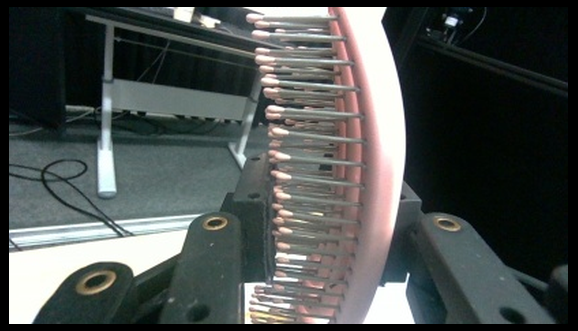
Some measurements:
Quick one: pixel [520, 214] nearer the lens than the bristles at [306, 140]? no
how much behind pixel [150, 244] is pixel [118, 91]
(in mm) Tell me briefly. Looks like 1012 millimeters.
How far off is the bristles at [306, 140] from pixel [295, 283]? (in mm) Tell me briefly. Around 43 millimeters.
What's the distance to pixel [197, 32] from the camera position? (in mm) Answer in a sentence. That's 916 millimeters.
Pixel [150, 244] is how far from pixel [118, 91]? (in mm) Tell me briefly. ~1278 millimeters
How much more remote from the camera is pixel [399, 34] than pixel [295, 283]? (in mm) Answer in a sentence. It's 1180 millimeters farther away.
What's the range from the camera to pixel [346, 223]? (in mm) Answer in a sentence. That's 77 millimeters.
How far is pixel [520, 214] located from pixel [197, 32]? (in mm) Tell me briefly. 1203 millimeters
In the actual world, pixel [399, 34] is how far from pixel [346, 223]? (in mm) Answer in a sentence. My estimate is 1398 millimeters.
